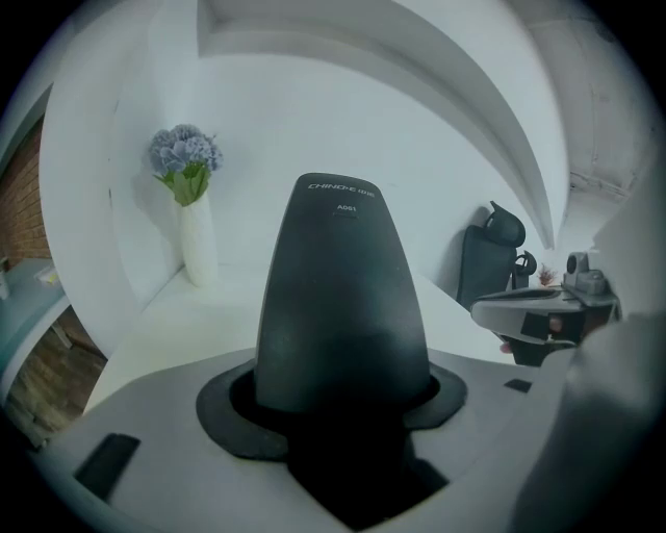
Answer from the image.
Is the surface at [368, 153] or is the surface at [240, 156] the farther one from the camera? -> Farther: the surface at [368, 153]
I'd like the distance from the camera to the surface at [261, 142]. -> Somewhere near 28.1 centimetres.
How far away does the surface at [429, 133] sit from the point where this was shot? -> Depth: 35.9 centimetres.
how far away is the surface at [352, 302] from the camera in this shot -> I'd estimate 7.2 centimetres.
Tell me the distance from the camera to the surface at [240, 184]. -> The surface at [240, 184] sits about 30.9 centimetres away.
